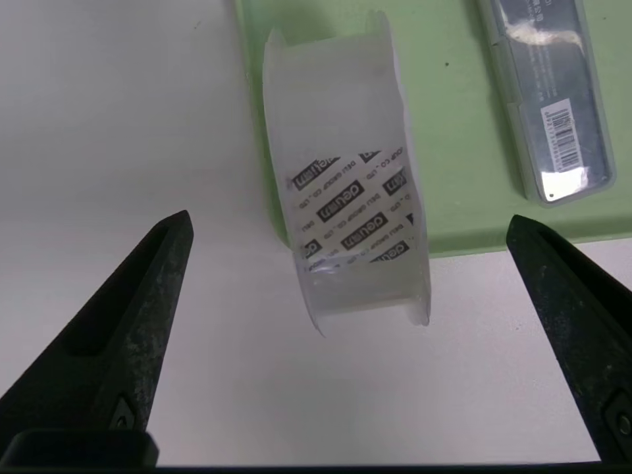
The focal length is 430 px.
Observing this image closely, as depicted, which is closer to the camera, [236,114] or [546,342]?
[236,114]

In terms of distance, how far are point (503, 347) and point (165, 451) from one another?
0.206 metres

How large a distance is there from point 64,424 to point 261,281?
0.526 ft

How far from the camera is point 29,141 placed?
20.8 cm

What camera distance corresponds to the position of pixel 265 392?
240 mm

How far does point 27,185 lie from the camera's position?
21.4cm

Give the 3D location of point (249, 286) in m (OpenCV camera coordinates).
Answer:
(-0.035, 0.026, 0.223)

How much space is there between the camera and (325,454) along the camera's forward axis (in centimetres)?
25.0

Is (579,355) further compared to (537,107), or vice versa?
(537,107)

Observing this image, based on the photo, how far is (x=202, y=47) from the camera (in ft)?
0.632

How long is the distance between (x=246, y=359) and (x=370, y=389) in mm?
71

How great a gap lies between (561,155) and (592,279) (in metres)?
0.111

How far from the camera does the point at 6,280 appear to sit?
22.9cm

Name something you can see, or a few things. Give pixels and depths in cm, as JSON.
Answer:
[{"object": "tape roll", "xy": [350, 205], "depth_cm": 10.9}, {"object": "grey case", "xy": [554, 112], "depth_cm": 17.9}]

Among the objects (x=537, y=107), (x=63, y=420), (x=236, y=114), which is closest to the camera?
(x=63, y=420)

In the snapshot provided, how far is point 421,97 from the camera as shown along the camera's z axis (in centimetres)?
19.3

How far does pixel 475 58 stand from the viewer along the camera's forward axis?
7.37 inches

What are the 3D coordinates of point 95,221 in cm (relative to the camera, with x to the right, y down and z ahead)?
(-11.3, -0.8, 21.7)
